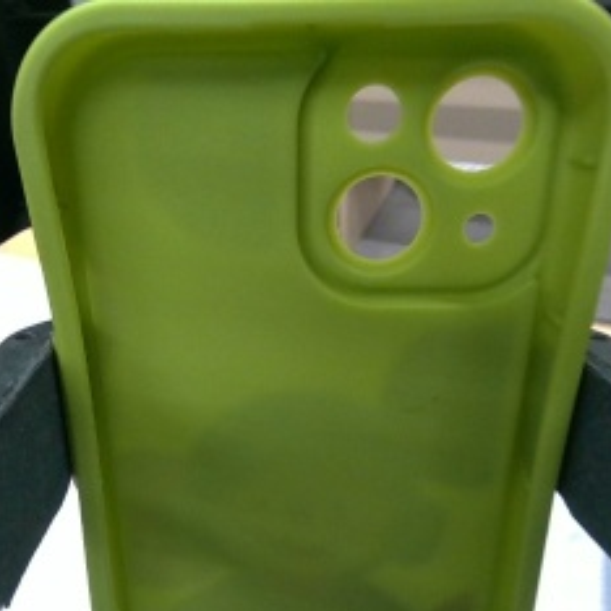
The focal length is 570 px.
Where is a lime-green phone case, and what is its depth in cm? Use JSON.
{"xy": [319, 392], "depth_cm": 8.2}
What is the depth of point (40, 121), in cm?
6.5
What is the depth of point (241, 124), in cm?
6.9
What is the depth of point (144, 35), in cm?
6.2
